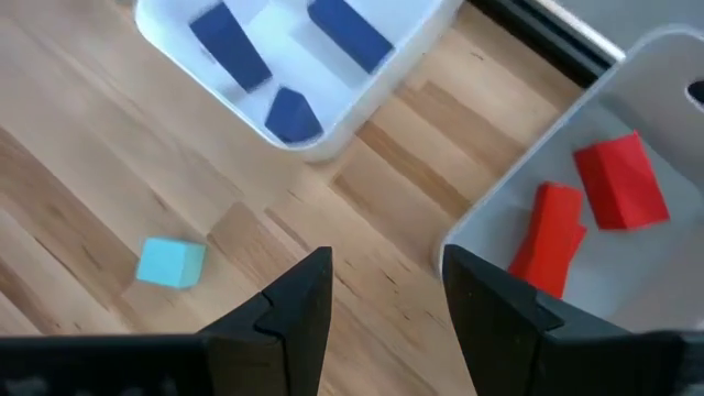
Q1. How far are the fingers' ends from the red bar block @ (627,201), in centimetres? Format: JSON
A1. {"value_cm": 20.6}

